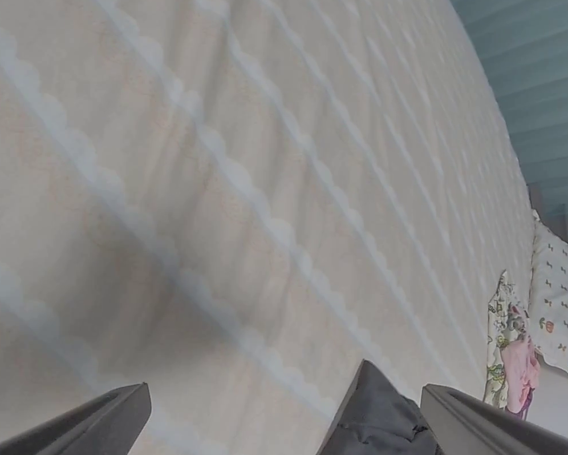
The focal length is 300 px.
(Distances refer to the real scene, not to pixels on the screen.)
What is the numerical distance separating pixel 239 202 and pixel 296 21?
0.21 metres

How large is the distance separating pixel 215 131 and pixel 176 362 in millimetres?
153

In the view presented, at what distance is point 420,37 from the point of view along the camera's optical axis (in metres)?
0.50

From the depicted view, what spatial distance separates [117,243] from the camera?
0.494 ft

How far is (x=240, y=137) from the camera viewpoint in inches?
8.28

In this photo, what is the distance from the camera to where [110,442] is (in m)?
0.06

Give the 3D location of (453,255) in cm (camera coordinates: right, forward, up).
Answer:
(27.8, 44.4, -4.3)

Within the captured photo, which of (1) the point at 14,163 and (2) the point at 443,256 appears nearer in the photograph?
(1) the point at 14,163

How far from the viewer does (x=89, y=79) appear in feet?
0.48

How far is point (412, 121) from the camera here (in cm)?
39.8

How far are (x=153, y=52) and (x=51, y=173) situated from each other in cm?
10.3

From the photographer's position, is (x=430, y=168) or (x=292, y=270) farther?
(x=430, y=168)

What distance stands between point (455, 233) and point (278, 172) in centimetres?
37.2

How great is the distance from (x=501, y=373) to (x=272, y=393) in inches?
25.17

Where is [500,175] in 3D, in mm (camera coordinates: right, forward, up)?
(661, 782, 168)

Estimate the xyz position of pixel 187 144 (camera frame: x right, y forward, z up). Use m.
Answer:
(-0.062, 0.183, 0.054)

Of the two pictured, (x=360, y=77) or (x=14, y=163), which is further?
(x=360, y=77)

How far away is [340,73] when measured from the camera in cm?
30.2

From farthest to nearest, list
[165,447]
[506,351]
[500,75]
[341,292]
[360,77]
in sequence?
[500,75] → [506,351] → [360,77] → [341,292] → [165,447]

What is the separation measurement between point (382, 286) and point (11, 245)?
1.026 ft

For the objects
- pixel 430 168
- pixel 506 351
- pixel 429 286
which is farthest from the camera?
pixel 506 351

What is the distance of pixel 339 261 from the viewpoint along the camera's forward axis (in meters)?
0.26

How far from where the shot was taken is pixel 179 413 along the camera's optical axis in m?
0.15
